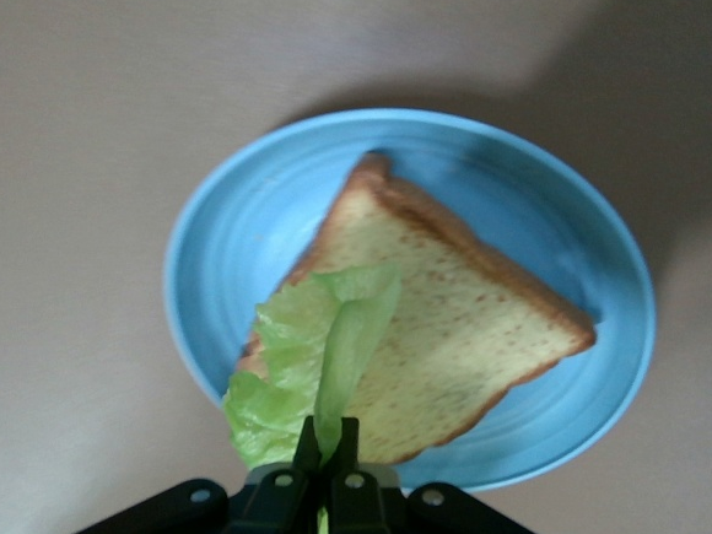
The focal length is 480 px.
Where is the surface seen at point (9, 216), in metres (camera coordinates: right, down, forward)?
(-0.183, -0.027, 0.253)

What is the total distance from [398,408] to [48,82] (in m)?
0.210

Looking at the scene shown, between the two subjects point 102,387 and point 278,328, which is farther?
point 102,387

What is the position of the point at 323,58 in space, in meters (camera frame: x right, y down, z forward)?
(-0.012, -0.078, 0.177)

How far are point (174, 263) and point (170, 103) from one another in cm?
6.7

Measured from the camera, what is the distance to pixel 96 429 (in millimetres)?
347

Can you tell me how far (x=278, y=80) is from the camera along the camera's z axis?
0.608 ft

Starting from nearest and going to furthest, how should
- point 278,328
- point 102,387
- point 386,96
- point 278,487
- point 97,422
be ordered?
point 278,487 → point 278,328 → point 386,96 → point 102,387 → point 97,422

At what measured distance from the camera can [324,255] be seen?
7.60 inches

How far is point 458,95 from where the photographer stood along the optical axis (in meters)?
0.174

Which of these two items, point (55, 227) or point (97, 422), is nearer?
point (55, 227)

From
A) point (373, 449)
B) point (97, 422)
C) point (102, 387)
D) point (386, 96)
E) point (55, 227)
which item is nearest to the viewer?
point (386, 96)

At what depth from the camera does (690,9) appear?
0.480 feet

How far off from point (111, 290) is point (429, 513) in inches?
8.96

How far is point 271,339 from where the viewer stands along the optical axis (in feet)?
0.496

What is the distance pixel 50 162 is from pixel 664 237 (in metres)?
0.275

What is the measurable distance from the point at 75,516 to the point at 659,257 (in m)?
0.508

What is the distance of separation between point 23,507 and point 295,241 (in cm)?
43.9

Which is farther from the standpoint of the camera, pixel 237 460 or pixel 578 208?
pixel 237 460

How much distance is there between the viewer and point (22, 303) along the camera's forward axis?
0.288 meters

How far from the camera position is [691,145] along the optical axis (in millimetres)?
166

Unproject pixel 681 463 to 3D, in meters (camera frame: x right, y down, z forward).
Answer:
(0.173, 0.104, 0.244)

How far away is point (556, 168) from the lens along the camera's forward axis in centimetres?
15.8
